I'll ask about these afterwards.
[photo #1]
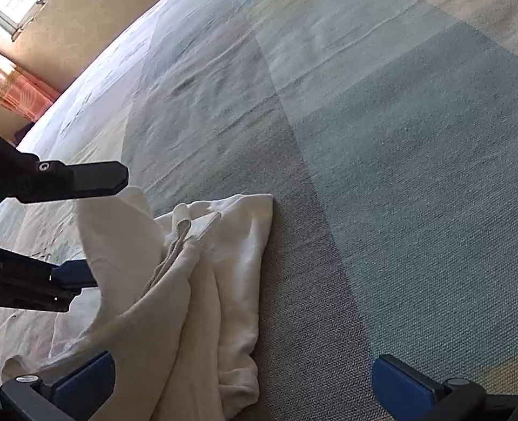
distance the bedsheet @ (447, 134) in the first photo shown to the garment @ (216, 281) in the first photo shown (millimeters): 174
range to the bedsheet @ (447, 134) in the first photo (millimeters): 224
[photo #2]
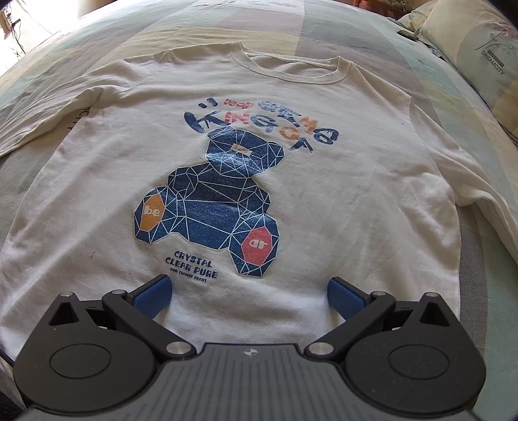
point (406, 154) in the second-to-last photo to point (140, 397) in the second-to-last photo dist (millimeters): 210
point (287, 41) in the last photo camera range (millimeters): 325
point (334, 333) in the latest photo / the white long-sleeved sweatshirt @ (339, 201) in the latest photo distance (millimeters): 128
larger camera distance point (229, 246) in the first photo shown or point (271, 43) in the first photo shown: point (271, 43) in the first photo shown
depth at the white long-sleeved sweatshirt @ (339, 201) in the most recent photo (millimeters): 174
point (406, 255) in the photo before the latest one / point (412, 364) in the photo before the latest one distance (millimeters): 58
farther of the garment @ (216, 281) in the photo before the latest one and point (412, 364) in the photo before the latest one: garment @ (216, 281) in the photo before the latest one
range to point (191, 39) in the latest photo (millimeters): 323
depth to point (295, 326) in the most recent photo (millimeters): 132
